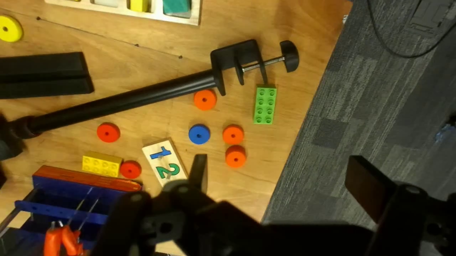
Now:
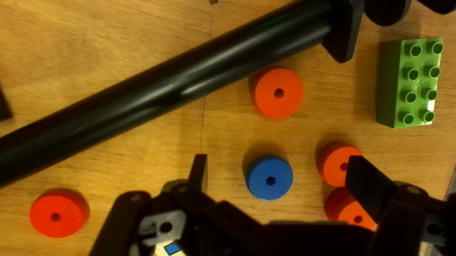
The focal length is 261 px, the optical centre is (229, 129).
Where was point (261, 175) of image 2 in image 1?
[195, 132]
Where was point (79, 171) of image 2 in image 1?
[117, 116]
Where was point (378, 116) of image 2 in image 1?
[252, 116]
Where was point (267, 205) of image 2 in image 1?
[197, 146]
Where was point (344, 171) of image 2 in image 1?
[233, 138]
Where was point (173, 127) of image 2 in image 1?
[159, 105]
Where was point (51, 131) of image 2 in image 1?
[111, 103]
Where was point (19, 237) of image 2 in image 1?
[90, 139]
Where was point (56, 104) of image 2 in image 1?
[111, 88]
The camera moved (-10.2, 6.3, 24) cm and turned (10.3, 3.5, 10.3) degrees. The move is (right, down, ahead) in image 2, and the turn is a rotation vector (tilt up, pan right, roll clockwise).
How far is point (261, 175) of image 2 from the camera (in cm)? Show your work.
In image 1: (195, 132)
Lens distortion: small
Without the rotation = (195, 132) rotated by (-10.3, -3.5, -10.3) degrees = (183, 187)
Shift in x = 183 - 261 = -78 px
Pixels from centre = 183 - 229 = -46 px
Depth = (focal length * move right - pixels from centre * move ahead) / shift = (261 * (-10.2) - (-46) * 24) / (-78) = (-2662.2 - (-1104)) / (-78) = -1558.2 / (-78) = 20.0 cm
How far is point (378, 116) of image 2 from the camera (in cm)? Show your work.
In image 1: (252, 116)
Lens distortion: small
Without the rotation = (252, 116) rotated by (-10.3, -3.5, -10.3) degrees = (238, 160)
Shift in x = 238 - 378 = -140 px
Pixels from centre = 238 - 229 = 9 px
Depth = (focal length * move right - pixels from centre * move ahead) / shift = (261 * (-10.2) - 9 * 24) / (-140) = (-2662.2 - 216) / (-140) = -2878.2 / (-140) = 20.6 cm
